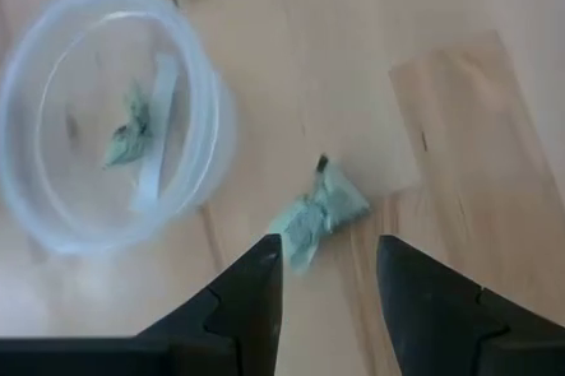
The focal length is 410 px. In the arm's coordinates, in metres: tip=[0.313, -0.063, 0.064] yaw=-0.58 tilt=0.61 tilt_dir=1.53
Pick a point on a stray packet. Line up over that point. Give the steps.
Stray packet: pixel (333, 204)
Where the gripper would land: (371, 251)
Offset right in the image ≈ -0.014 m
Offset up in the image ≈ 0.020 m
Image right, in the arm's axes = (cos(yaw), sin(yaw)) = (cos(-0.58), sin(-0.58)) = (0.836, -0.548)
Image up, in the arm's axes = (-sin(yaw), cos(yaw)) = (0.548, 0.836)
Move = offset right * image right + offset up * image up = -0.014 * (0.836, -0.548) + 0.020 * (0.548, 0.836) = (-0.001, 0.024) m
Goal = tip + move = (0.313, -0.063) + (-0.001, 0.024) = (0.312, -0.039) m
Length of the move = sqrt((-0.001)^2 + 0.024^2) = 0.024 m
Lined up before the move (within 0.02 m)? 0.024 >= 0.02, so no
